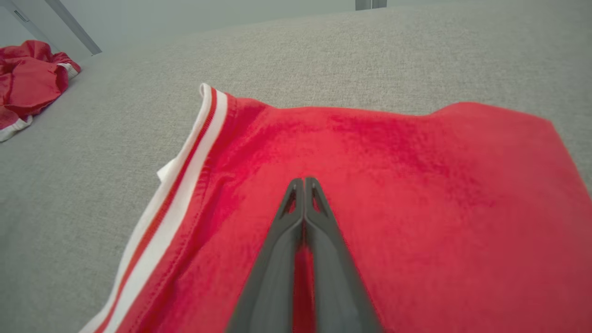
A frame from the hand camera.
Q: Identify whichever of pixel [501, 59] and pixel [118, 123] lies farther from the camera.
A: pixel [118, 123]
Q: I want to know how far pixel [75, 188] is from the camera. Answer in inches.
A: 7.6 in
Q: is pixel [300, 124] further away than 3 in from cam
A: yes
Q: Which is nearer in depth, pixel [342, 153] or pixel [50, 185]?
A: pixel [342, 153]
